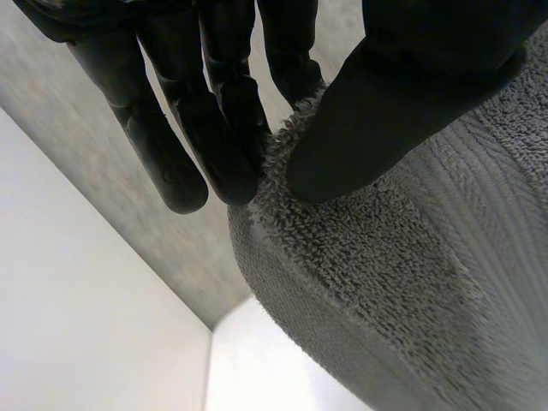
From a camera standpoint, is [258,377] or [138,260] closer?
[258,377]

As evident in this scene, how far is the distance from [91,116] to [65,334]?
439 millimetres

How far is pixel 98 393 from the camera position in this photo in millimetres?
449

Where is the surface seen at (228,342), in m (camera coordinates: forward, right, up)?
(0.707, -0.098, -0.284)

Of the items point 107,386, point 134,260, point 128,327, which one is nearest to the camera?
point 107,386

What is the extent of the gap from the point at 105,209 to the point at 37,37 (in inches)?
14.08

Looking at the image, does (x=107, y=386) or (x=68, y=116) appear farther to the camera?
(x=68, y=116)

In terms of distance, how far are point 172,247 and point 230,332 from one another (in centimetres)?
23.1

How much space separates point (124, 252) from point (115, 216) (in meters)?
0.084

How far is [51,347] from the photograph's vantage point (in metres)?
0.441

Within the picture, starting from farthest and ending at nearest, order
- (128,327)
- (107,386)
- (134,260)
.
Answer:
(134,260) → (128,327) → (107,386)

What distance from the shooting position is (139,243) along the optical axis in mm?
755

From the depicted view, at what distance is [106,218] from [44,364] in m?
0.367

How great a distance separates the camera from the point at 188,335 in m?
0.710

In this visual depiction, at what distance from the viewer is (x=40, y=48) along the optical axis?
653 millimetres

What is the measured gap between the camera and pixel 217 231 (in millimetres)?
774

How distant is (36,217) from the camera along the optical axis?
56.7cm

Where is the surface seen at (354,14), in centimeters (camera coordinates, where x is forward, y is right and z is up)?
(71.5, 17.2, 41.7)

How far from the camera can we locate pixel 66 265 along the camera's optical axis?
0.554m

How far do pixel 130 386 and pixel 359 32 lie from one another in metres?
0.795

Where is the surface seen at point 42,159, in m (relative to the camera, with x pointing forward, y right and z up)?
(0.676, -0.472, 0.099)

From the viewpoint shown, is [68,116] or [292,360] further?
[68,116]

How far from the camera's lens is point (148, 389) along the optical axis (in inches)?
20.48
